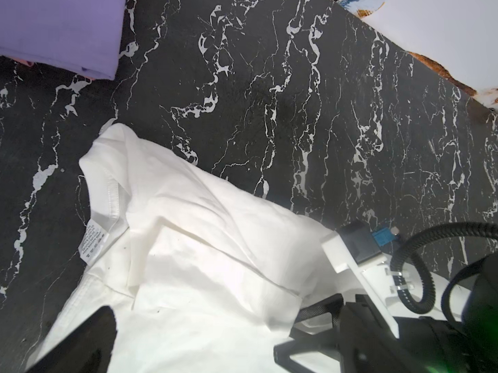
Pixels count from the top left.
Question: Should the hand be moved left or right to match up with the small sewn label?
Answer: Left, no doubt.

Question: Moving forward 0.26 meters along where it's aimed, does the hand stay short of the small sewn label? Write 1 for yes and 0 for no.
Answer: 0

